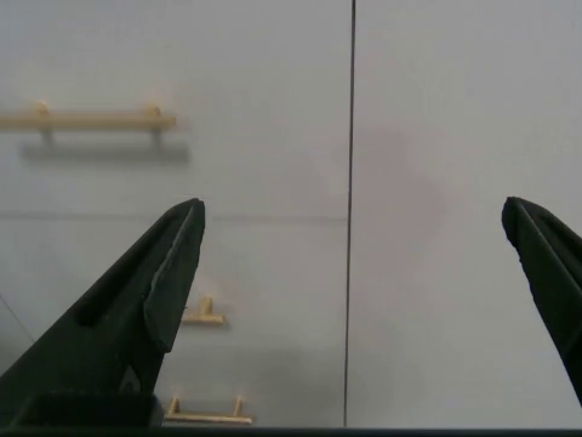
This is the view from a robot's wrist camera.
From the viewpoint of this photo, the surface at (569,143) is 0.322m away.
Of the surface at (321,145) and the surface at (297,335), the lower depth value goes to the surface at (321,145).
The camera sees the surface at (410,147) at a depth of 0.332m.
Relative to the camera, the surface at (206,267) sits at a depth of 0.446m.
The range from the camera to the surface at (278,408) is 0.654m.
